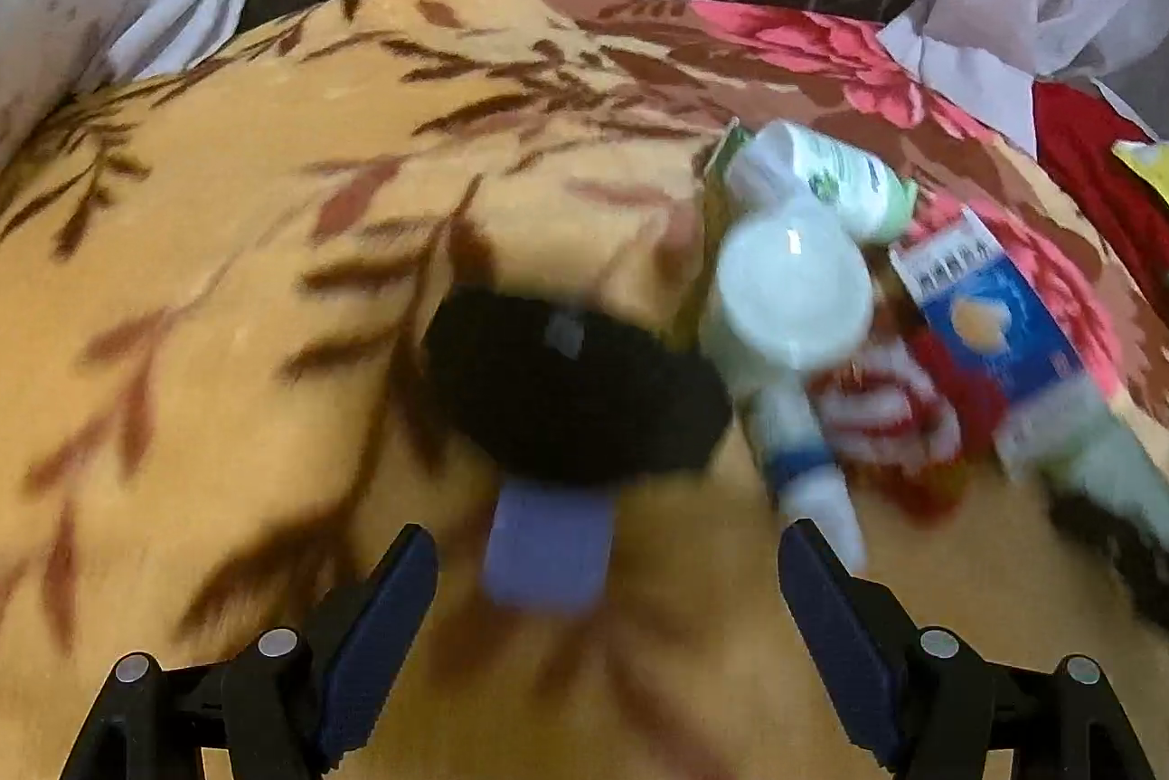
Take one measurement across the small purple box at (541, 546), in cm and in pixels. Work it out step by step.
Real span: about 3.1 cm
Endpoints: (489, 538), (609, 558)
Span in pixels = sqrt((609 - 489)^2 + (558 - 538)^2) = 122 px
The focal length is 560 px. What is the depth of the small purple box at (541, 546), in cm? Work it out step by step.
Distance from the camera = focal length * real span / span in pixels = 560 * 3.1 / 122 = 14.2 cm
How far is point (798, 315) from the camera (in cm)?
13.3
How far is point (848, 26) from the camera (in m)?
0.447
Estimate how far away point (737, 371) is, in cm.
16.1
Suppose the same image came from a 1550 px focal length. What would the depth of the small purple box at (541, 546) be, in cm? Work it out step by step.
Distance from the camera = focal length * real span / span in pixels = 1550 * 3.1 / 122 = 39.4 cm
